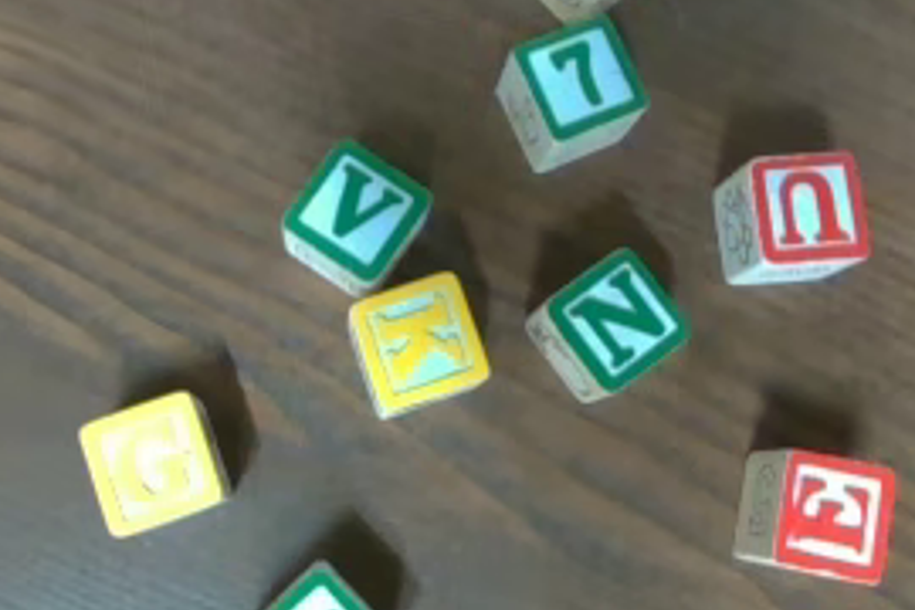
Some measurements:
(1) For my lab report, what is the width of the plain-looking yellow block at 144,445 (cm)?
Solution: 3.1
